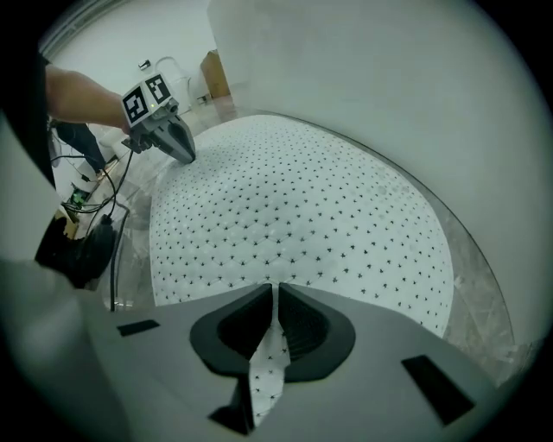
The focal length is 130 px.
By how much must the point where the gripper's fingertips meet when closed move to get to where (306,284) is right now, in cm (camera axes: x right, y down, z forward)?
(3.7, 0.6, 0.0)

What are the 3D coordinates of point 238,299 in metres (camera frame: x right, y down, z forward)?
(-0.023, 0.053, 0.075)

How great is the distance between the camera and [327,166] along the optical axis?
0.591ft

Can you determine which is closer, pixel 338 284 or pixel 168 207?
pixel 338 284

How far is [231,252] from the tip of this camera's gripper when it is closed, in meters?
0.048

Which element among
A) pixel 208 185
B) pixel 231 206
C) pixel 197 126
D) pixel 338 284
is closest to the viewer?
pixel 338 284

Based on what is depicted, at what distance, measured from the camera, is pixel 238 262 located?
125 mm

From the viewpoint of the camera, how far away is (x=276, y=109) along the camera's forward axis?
1.188 feet

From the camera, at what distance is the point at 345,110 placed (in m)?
0.196

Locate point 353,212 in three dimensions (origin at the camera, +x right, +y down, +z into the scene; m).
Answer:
(0.093, -0.007, 0.135)

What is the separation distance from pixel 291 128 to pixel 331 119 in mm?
95

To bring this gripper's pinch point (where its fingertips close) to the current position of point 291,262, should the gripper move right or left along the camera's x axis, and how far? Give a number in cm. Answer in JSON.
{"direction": "right", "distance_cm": 2.5}

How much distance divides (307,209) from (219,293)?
13.4 centimetres

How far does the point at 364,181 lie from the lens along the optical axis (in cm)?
15.6

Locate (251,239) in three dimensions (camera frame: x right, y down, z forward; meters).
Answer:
(-0.023, 0.022, 0.136)

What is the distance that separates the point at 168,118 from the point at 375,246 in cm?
41.8

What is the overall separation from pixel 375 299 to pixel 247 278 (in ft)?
0.423

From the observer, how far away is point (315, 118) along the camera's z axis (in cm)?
27.2

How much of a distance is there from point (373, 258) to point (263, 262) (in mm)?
108

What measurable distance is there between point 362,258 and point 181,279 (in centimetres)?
19.3

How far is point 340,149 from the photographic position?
20.0 cm

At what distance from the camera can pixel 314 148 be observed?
8.18 inches

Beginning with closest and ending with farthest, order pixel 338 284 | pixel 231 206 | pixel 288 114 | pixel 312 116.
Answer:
pixel 338 284 < pixel 231 206 < pixel 312 116 < pixel 288 114

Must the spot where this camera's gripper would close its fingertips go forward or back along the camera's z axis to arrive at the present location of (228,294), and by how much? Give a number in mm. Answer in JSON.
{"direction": "back", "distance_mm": 27}

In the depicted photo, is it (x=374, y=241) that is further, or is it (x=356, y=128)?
(x=356, y=128)

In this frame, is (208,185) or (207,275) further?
(208,185)

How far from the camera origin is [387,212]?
5.08 inches
